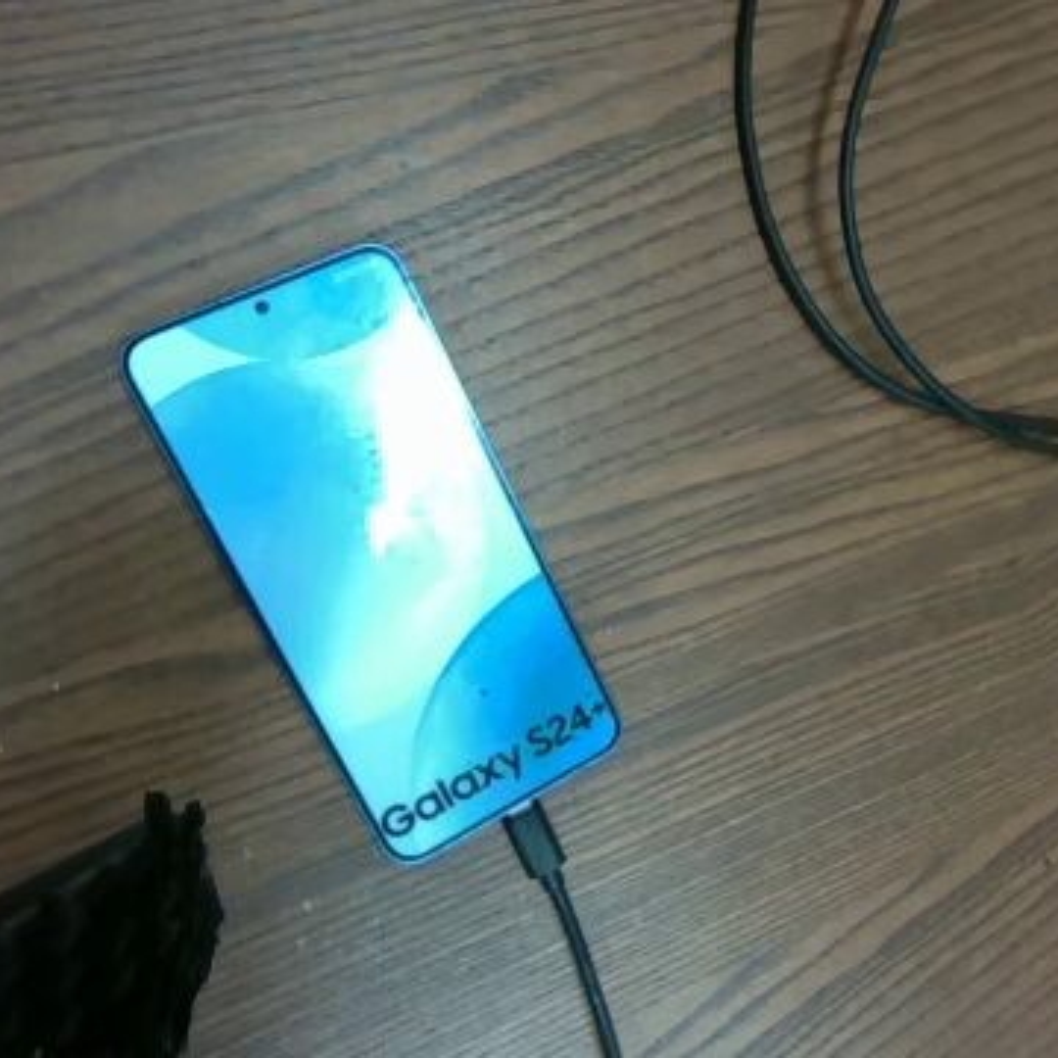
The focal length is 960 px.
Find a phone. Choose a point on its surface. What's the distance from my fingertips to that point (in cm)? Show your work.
Where the fingertips would meet: pixel (663, 869), depth: about 9.5 cm
Phone: pixel (307, 409), depth: about 25.0 cm
Forward = object depth - fingertip depth = 25.0 - 9.5 = 15.5 cm
Right of the fingertips: about -9.5 cm
Down from the fingertips: about -6.5 cm
Distance = sqrt(forward^2 + right^2 + down^2) = sqrt(15.5^2 + (-9.5)^2 + (-6.5)^2) = 19.3 cm
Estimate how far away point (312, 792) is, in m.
0.263
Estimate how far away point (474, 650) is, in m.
0.268
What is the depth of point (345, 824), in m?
0.266
